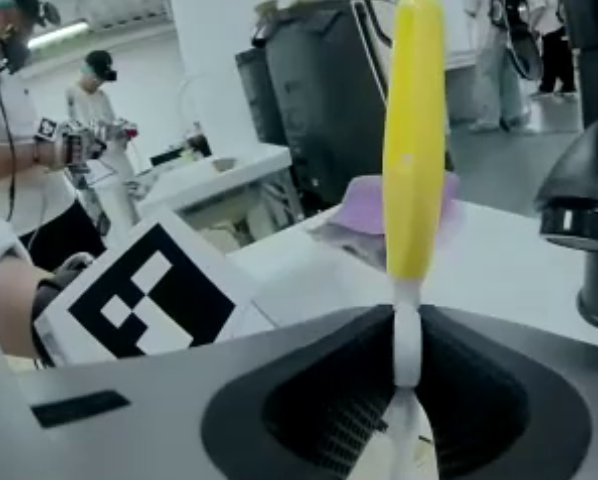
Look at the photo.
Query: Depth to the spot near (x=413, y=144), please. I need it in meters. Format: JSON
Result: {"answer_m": 0.081}
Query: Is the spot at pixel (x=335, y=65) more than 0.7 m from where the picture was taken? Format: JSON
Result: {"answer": true}
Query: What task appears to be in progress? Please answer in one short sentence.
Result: A gripper appears to be holding or moving a tool with a yellow handle above a white table.
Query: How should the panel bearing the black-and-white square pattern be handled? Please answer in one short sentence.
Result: It should be held by its edges so that the printed pattern remains clean and unobstructed.
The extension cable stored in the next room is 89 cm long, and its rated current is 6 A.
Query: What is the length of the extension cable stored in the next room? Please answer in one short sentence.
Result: The extension cable is 89 cm long.
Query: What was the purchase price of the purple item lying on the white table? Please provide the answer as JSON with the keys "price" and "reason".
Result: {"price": null, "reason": "The price cannot be determined from the photo."}
